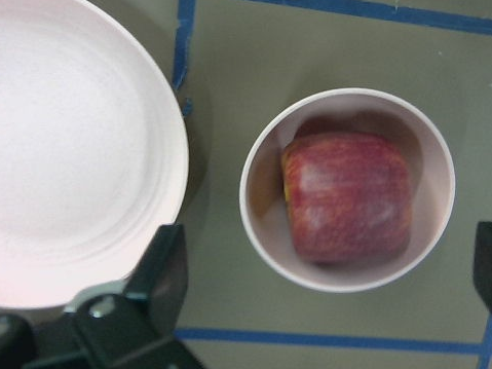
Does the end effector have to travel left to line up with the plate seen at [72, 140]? Yep
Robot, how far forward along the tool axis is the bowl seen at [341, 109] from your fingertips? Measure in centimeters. Something like 12.9 cm.
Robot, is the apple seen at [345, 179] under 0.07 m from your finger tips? Nope
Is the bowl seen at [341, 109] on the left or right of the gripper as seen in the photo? Right, judging by the image.
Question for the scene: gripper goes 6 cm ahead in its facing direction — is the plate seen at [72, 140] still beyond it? Yep
